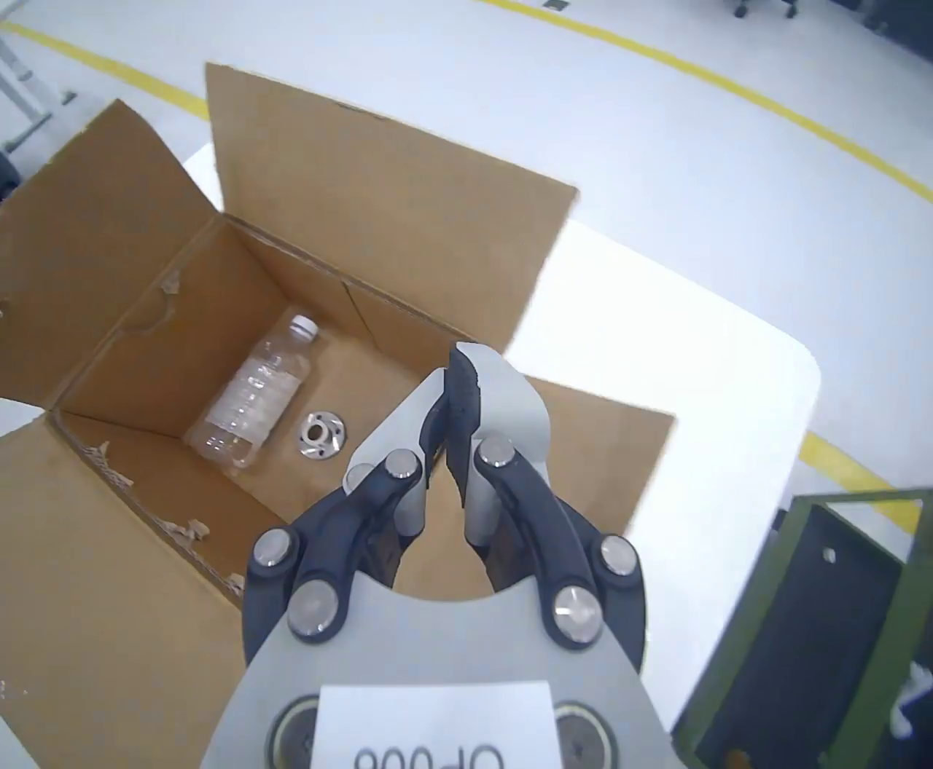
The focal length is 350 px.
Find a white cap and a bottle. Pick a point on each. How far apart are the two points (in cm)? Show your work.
White cap: pixel (302, 324), depth: about 40.9 cm
Bottle: pixel (244, 415), depth: about 37.7 cm
Gap in the image plane: about 11.4 cm
Depth gap = 40.9 - 37.7 = 3.2 cm
Straight-line distance = sqrt(gap in the image plane^2 + depth gap^2) = sqrt(11.4^2 + 3.2^2) = 11.8 cm
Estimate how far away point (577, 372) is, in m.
0.425
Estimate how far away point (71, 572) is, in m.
0.205
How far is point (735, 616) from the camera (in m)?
0.783
